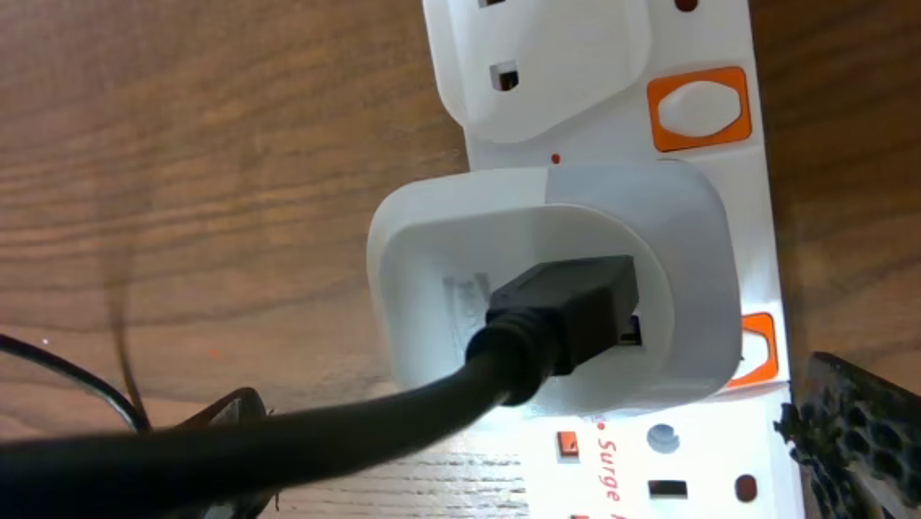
**the orange switch located at (699, 111) or the white plug adapter located at (556, 224) closer to fingers**
white plug adapter

